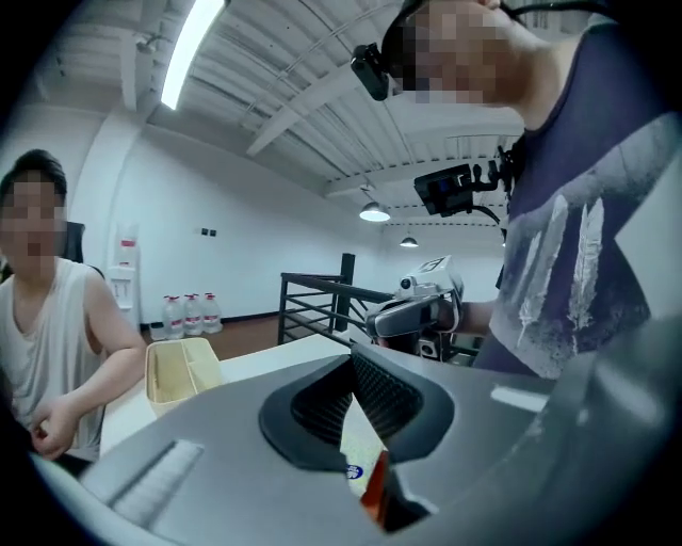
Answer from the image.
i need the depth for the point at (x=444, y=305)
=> 218 millimeters, roughly.
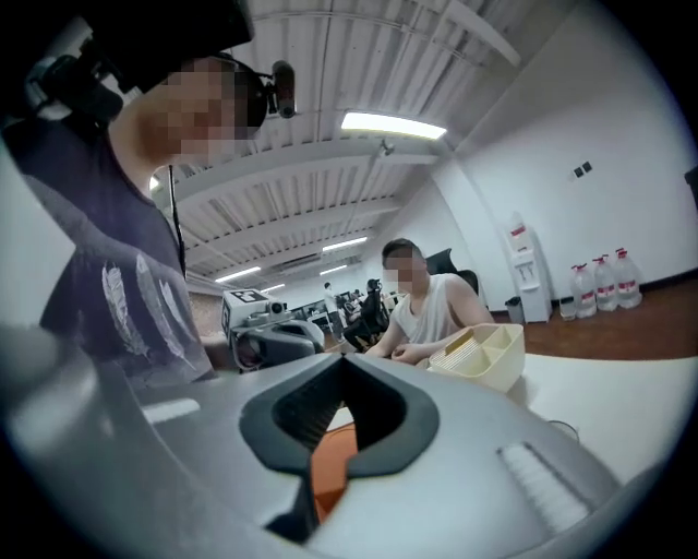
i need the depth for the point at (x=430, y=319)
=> 639 millimeters, roughly.
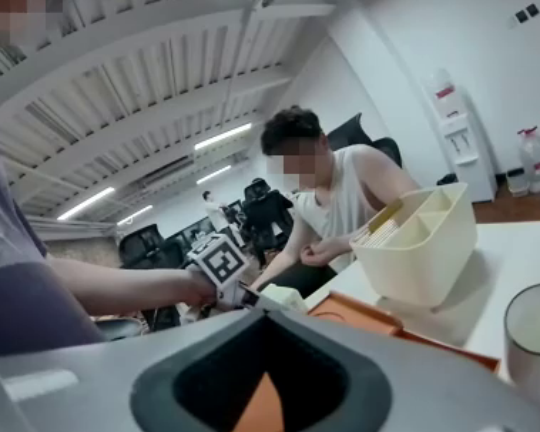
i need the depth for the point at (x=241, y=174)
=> 4191 millimeters, roughly.
